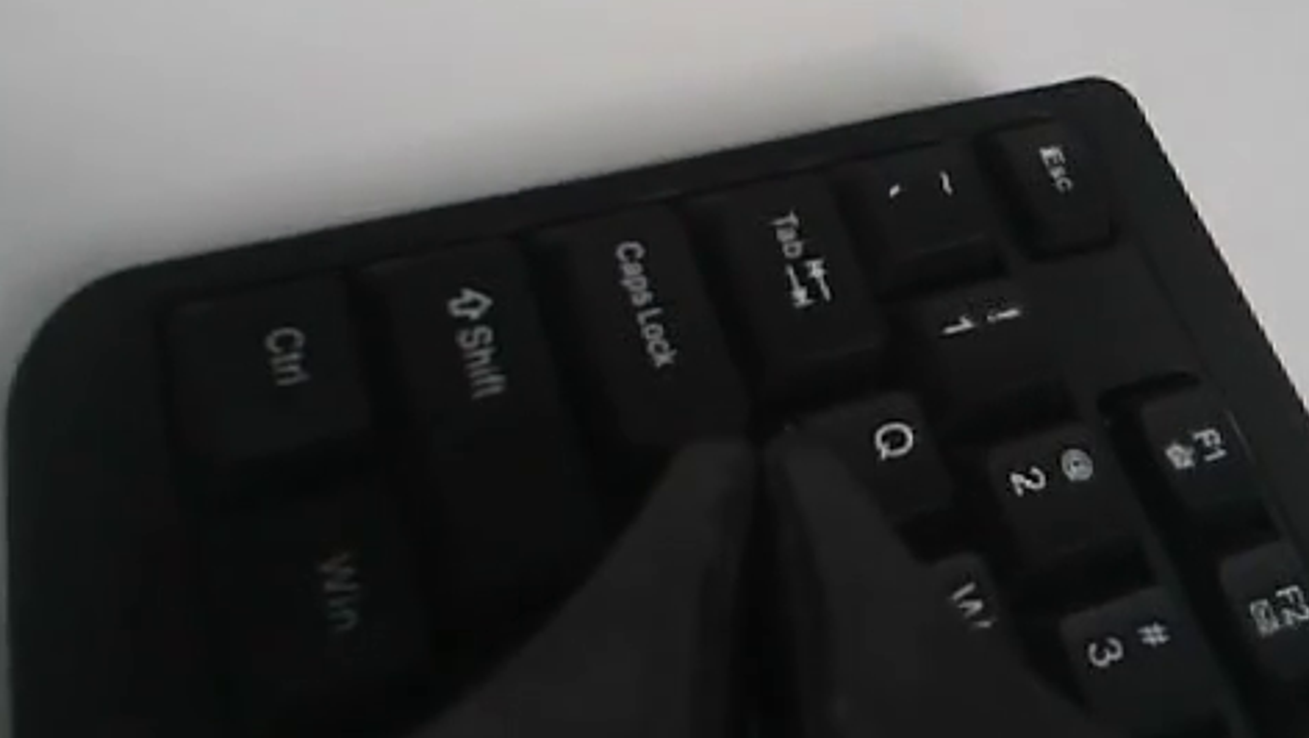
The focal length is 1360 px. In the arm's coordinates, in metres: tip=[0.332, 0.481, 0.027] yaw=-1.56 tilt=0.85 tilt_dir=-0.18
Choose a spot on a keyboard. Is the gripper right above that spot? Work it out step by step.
Keyboard: at (284, 353)
Where the gripper would land: (674, 666)
Offset right in the picture ~ -0.044 m
Offset up in the picture ~ 0.026 m
Picture right, in the arm's axes = (cos(yaw), sin(yaw)) = (cos(-1.56), sin(-1.56)) = (0.011, -1.000)
Picture up, in the arm's axes = (-sin(yaw), cos(yaw)) = (1.000, 0.011)
Move = offset right * picture right + offset up * picture up = -0.044 * (0.011, -1.000) + 0.026 * (1.000, 0.011) = (0.026, 0.044) m
Goal = tip + move = (0.332, 0.481) + (0.026, 0.044) = (0.358, 0.525) m
Length of the move = sqrt(0.026**2 + 0.044**2) = 0.051 m
Lined up (within 0.02 m)? 0.051 >= 0.02, so no
